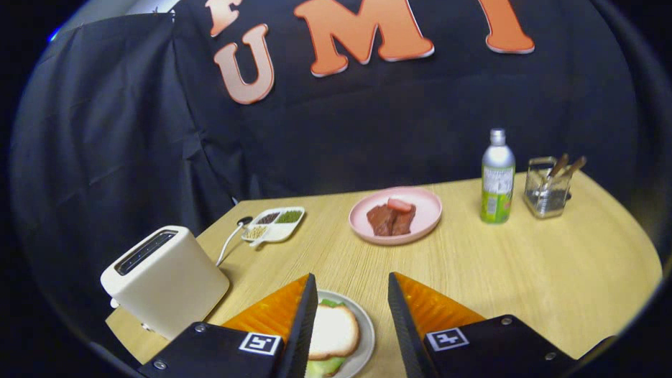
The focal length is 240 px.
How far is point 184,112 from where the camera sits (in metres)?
0.941

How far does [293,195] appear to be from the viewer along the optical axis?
3.179 ft

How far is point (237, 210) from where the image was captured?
2.619ft

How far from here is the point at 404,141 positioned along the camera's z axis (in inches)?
25.66

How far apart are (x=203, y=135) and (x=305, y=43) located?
2.377 feet

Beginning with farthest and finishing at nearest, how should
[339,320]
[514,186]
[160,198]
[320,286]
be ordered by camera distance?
[160,198] → [514,186] → [320,286] → [339,320]

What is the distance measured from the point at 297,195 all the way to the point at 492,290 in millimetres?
811

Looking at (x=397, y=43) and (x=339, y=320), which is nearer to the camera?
(x=339, y=320)

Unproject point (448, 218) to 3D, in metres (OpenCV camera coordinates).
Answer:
(0.234, 0.074, 0.453)

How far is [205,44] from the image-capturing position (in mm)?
744

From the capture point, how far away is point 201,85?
0.874 meters

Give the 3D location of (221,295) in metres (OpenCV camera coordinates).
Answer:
(-0.216, 0.229, 0.359)

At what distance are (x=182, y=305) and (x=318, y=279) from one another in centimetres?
24.9

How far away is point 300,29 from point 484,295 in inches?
34.84

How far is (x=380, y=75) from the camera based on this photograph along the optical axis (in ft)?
1.894

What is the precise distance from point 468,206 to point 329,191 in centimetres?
51.7

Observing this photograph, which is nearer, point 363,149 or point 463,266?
point 463,266

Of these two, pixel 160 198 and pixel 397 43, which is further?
pixel 160 198

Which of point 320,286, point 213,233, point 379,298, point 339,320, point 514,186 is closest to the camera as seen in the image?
point 339,320

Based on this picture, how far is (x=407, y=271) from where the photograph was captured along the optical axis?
353 mm

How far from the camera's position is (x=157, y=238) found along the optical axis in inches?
13.28

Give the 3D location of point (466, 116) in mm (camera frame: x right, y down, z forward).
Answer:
(350, -225, 540)

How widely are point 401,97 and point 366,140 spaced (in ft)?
0.610
